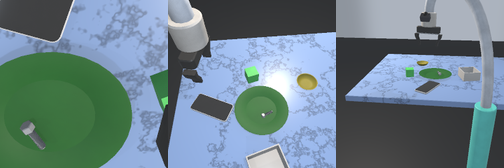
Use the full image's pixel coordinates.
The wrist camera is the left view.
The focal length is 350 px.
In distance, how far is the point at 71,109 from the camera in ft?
1.417

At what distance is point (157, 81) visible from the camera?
40.9 centimetres

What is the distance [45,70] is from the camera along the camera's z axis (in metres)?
0.391

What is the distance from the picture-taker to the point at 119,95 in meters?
0.414

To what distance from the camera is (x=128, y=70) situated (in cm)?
41.5

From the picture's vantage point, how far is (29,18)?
357 mm

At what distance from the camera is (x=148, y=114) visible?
1.487ft
